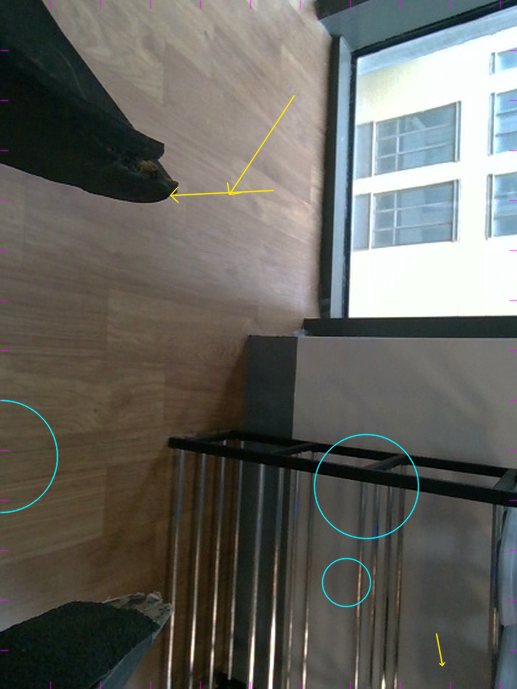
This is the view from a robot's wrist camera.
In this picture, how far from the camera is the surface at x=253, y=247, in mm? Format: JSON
{"result_mm": 1053}
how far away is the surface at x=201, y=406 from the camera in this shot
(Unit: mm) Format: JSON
{"result_mm": 911}
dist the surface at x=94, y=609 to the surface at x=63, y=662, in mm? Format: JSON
{"result_mm": 15}
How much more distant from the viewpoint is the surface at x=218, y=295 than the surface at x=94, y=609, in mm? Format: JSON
{"result_mm": 857}
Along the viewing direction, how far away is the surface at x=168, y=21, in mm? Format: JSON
{"result_mm": 822}
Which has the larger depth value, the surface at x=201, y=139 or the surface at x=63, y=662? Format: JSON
{"result": "surface at x=201, y=139"}
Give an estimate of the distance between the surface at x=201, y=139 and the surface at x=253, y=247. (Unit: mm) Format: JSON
{"result_mm": 249}
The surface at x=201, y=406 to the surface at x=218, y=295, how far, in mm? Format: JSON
{"result_mm": 216}
